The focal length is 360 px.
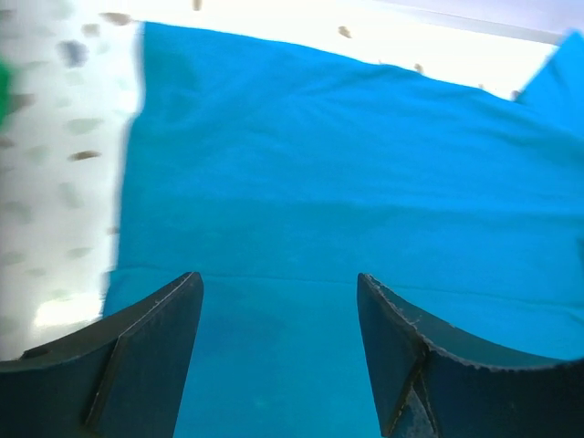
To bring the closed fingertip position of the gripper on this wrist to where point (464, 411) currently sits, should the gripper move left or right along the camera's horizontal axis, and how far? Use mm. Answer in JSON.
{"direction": "right", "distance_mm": 35}

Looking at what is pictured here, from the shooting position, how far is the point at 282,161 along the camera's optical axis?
0.26 meters

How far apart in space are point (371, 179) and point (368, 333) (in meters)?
0.17

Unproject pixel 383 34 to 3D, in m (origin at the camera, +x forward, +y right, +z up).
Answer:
(0.327, 0.079, 0.174)

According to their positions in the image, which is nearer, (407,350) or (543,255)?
(407,350)

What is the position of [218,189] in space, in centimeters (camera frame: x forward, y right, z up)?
(24.6, -5.5, 2.3)

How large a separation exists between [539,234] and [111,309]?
0.35 meters

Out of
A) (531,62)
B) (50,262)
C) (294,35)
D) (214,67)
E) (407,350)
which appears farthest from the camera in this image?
(531,62)

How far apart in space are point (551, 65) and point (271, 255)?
0.38 meters

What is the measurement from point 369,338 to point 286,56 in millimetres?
240

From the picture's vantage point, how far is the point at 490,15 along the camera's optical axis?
374mm

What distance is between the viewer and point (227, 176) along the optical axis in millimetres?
250

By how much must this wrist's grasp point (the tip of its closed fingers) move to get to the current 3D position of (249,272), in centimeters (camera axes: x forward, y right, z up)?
(8.9, -2.4, -0.9)

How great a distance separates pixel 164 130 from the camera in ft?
0.80

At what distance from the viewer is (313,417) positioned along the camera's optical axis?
22.4 centimetres

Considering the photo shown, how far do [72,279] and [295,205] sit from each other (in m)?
0.15

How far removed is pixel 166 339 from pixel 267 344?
0.427 ft

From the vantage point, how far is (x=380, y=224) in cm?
27.3

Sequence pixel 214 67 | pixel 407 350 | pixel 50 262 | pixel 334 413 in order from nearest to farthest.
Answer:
pixel 407 350, pixel 50 262, pixel 334 413, pixel 214 67

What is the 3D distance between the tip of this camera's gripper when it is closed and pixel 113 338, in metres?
0.08

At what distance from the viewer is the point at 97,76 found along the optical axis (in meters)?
0.24

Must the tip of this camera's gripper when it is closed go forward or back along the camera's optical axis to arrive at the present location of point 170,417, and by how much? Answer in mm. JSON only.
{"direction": "back", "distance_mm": 38}

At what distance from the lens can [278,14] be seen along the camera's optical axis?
0.30m

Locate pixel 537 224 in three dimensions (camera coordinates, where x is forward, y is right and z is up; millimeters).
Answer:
(317, 216, -2)

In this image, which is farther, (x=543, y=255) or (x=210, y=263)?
(x=543, y=255)

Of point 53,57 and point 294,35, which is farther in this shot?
point 294,35

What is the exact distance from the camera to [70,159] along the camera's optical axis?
225mm
